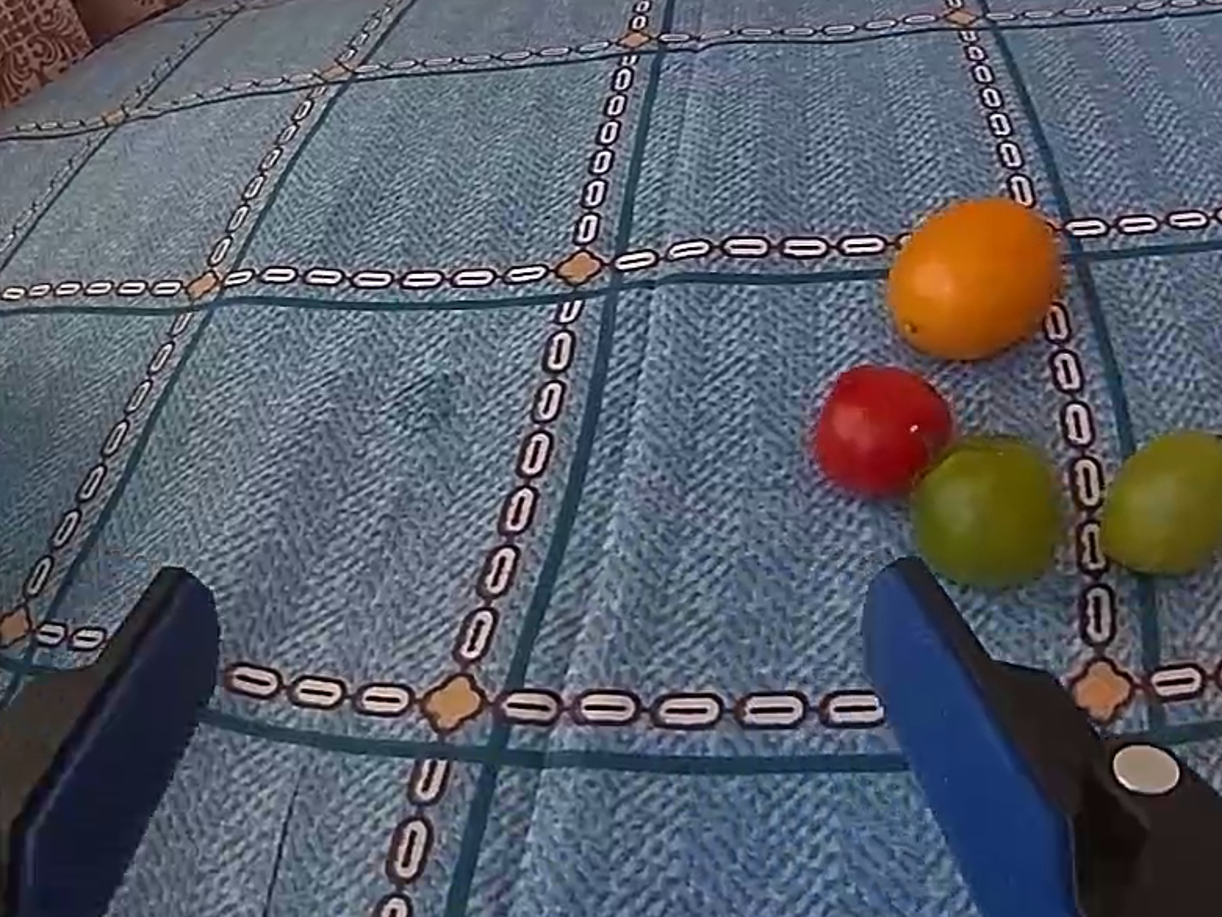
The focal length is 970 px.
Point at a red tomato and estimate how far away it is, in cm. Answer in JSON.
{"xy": [883, 423], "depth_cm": 17.9}
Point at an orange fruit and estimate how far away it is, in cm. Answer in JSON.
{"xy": [980, 268], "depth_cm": 19.5}
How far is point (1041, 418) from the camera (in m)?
0.193
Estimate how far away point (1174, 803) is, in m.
0.062
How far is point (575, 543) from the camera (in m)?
0.203
